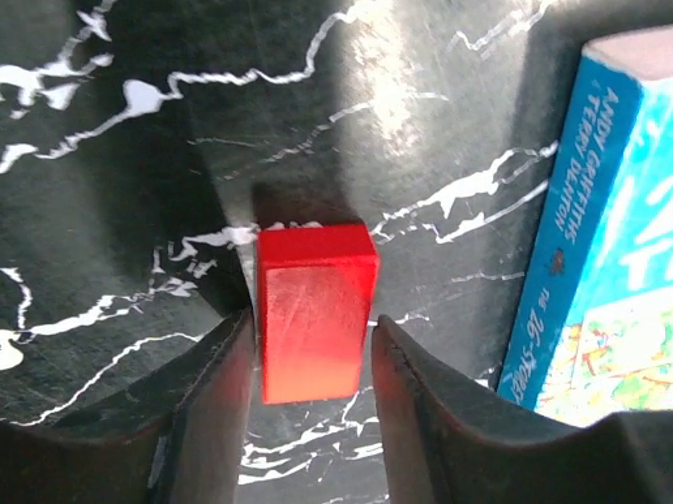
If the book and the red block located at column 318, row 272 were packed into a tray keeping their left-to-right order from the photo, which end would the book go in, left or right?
Right
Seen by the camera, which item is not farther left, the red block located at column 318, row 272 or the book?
The book
